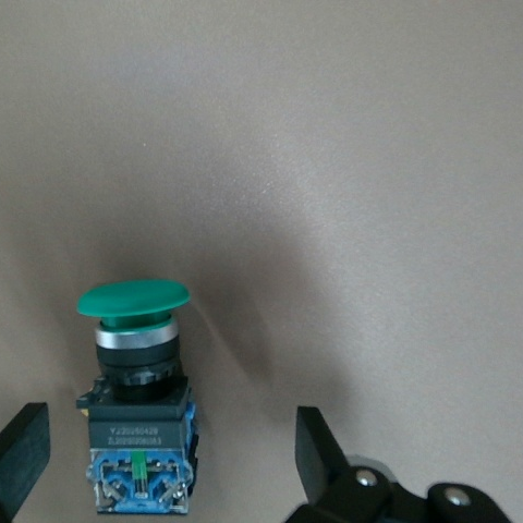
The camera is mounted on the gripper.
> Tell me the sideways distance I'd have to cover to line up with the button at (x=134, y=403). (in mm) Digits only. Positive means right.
-12
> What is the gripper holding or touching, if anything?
Nothing
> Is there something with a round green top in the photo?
Yes, there is.
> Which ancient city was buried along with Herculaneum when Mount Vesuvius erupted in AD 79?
Pompeii was buried in that eruption.
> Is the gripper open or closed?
The gripper is open.
